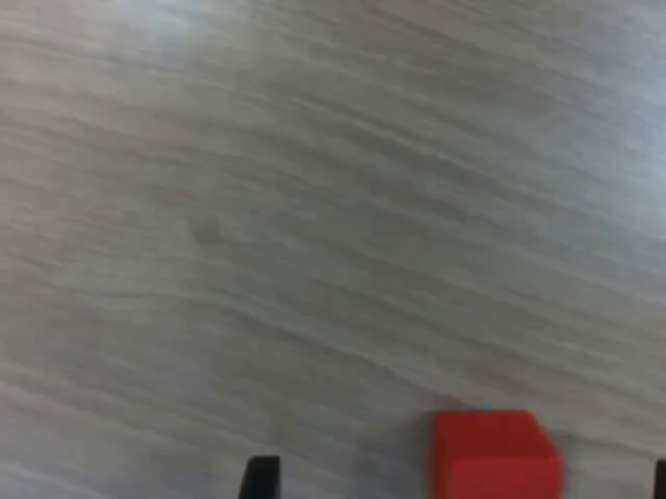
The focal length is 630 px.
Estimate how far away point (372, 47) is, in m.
0.155
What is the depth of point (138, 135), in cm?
15.7
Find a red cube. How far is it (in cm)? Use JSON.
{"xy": [494, 453], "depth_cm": 14.5}
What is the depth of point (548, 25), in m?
0.154
